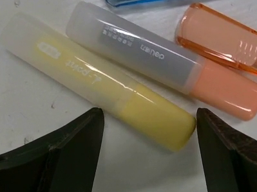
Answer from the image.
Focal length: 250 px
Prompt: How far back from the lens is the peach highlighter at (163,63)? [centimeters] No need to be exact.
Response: 14 cm

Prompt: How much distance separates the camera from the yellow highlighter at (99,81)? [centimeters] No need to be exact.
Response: 14 cm

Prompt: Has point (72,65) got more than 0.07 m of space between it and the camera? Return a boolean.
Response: true

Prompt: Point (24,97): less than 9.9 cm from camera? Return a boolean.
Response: false

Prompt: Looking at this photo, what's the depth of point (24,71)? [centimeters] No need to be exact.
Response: 16 cm

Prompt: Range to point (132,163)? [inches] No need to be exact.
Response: 6 in

